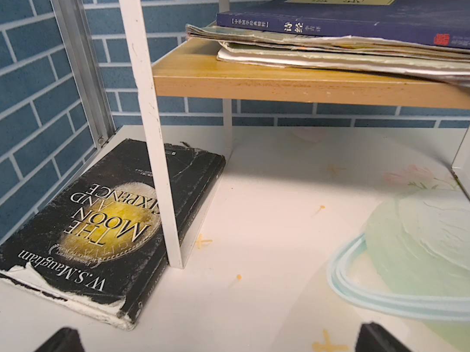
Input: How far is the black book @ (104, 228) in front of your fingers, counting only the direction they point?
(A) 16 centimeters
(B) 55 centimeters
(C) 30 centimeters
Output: (A) 16 centimeters
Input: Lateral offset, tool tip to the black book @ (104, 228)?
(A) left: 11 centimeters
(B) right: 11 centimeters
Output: (A) left: 11 centimeters
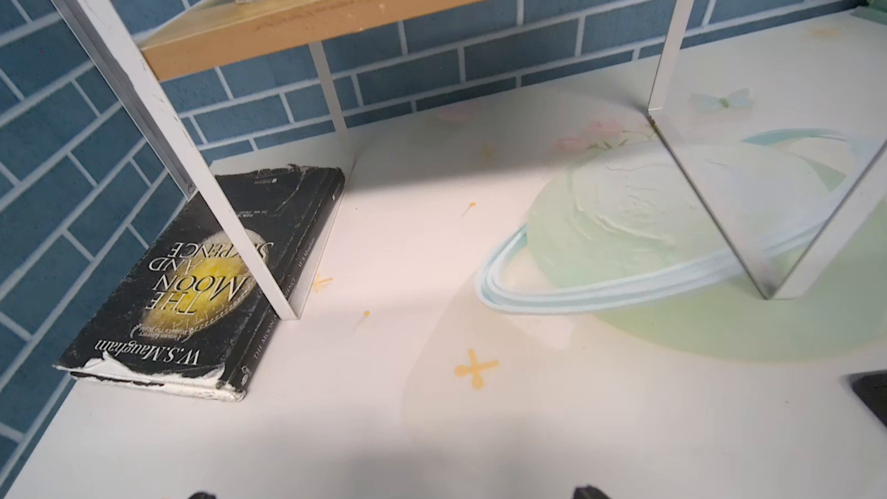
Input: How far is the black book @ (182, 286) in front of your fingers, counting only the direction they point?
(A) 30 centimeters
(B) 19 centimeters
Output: (B) 19 centimeters
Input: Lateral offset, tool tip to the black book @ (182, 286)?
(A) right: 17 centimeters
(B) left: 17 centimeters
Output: (B) left: 17 centimeters
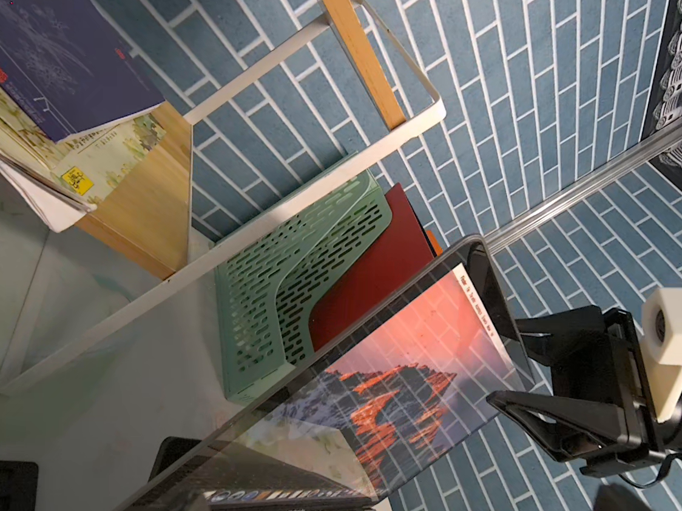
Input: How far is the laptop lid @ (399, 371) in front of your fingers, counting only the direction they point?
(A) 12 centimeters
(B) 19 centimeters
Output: (A) 12 centimeters
